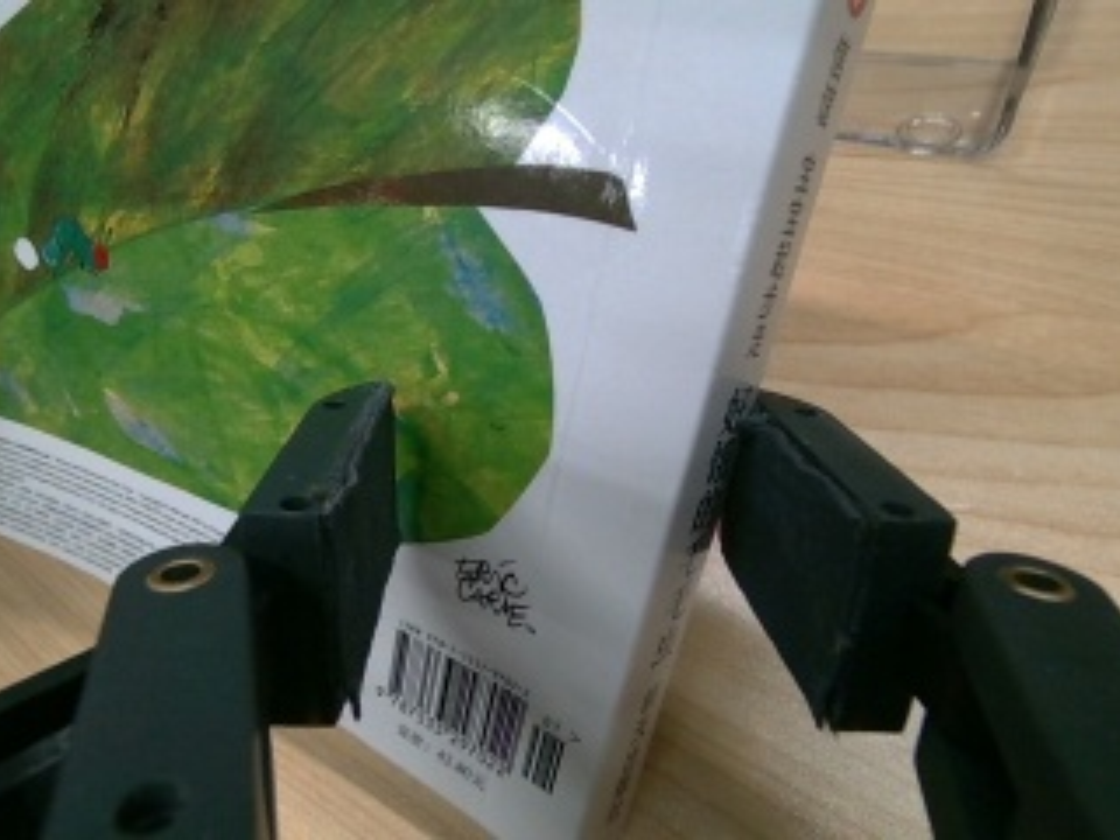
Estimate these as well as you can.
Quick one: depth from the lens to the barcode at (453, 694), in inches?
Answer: It's 4.0 inches away.
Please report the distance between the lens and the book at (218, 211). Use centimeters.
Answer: Close to 10.4 centimeters.
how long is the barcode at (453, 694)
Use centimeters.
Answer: Roughly 2.1 centimeters at its longest.
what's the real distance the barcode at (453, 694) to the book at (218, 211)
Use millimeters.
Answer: Best guess: 73 millimeters.
